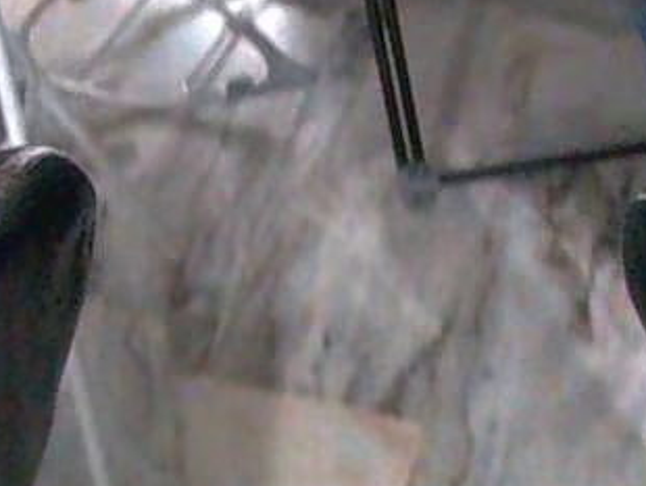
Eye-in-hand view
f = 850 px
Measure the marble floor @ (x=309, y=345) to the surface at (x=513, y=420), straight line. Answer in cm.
About 27.1cm, straight-line.
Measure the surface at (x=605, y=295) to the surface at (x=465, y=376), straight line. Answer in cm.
About 20.2cm, straight-line.
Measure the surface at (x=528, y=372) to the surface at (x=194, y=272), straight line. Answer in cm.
About 49.3cm, straight-line.
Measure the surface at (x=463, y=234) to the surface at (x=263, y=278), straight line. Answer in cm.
About 28.1cm, straight-line.
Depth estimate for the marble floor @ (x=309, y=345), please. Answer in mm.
1092mm or so.
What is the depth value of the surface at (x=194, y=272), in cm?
123.1cm.
